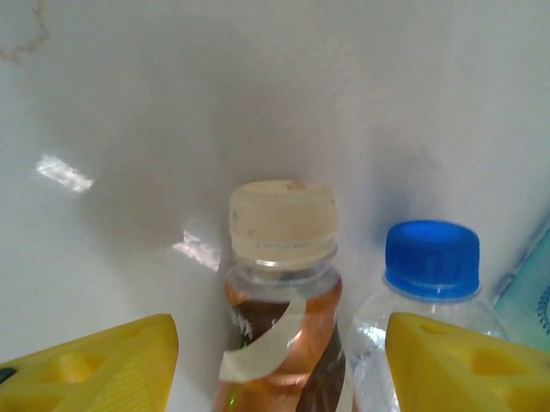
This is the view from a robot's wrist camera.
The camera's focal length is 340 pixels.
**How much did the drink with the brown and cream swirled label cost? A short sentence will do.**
I can't tell its price from the photo.

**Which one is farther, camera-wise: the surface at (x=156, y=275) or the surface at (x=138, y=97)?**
The surface at (x=156, y=275)

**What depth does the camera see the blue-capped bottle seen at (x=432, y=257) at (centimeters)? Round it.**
Roughly 11 centimetres

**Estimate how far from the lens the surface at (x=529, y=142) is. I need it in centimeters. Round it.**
Roughly 13 centimetres

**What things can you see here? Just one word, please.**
Bottles

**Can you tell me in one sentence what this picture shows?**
Two plastic bottles, one with a cream cap and amber-coloured contents and the other clear with a blue cap, are on a glossy white surface near a gripper's yellow fingers.

